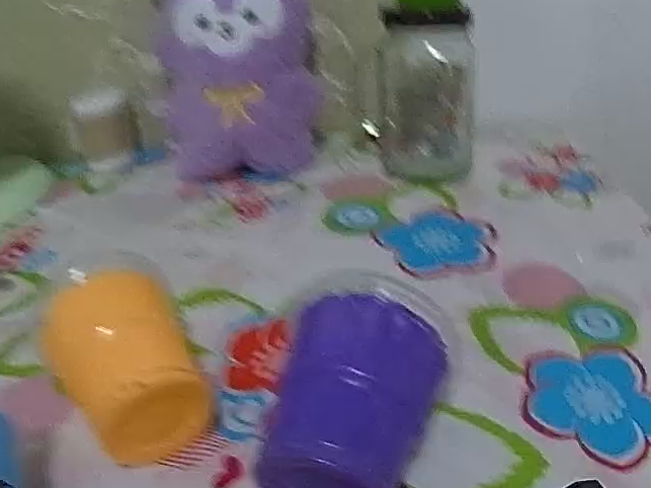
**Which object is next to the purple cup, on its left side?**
An orange cup is next to the purple cup, on its left side.

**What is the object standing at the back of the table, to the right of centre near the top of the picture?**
It is a clear glass jar with a dark rim and something green on top.

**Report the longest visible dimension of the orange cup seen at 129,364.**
Probably 3.6 in.

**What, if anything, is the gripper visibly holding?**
The gripper is not visibly holding anything.

